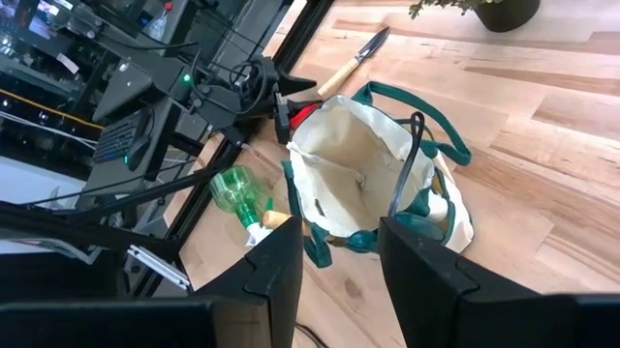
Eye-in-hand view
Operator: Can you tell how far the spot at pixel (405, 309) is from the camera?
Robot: 8.3 centimeters
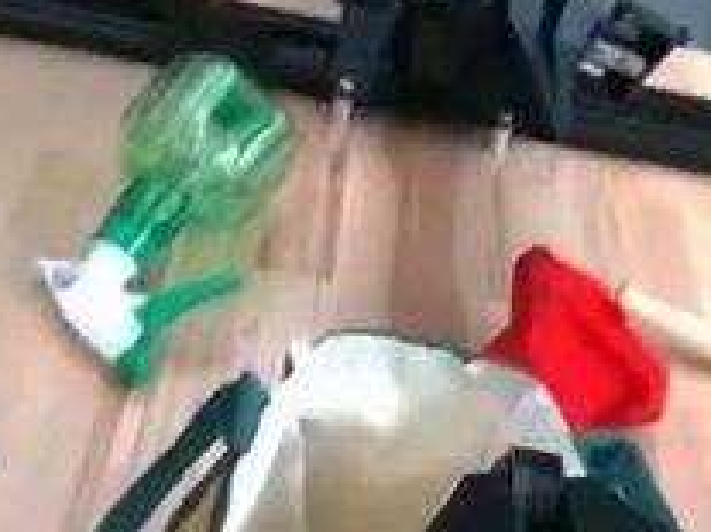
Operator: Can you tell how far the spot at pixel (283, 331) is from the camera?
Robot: 59.4 centimeters
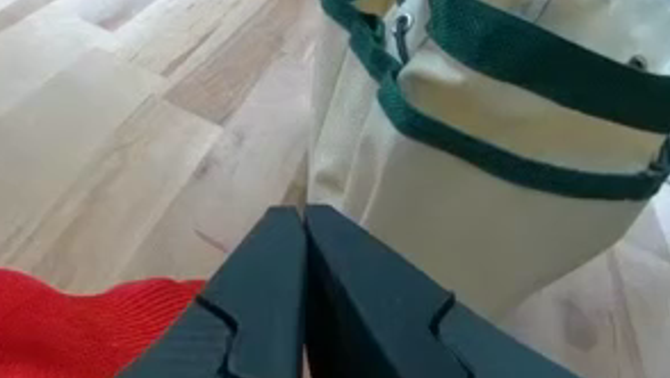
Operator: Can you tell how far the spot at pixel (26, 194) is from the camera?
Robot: 30.4 centimeters
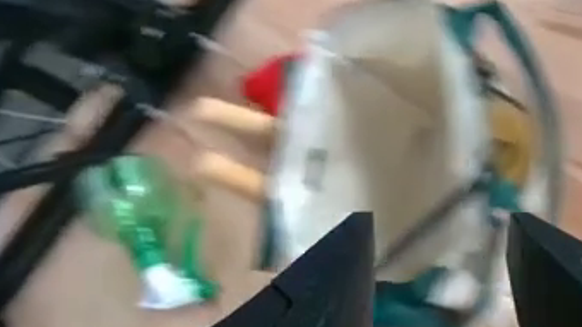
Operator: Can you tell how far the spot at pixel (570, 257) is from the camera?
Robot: 7.7 centimeters
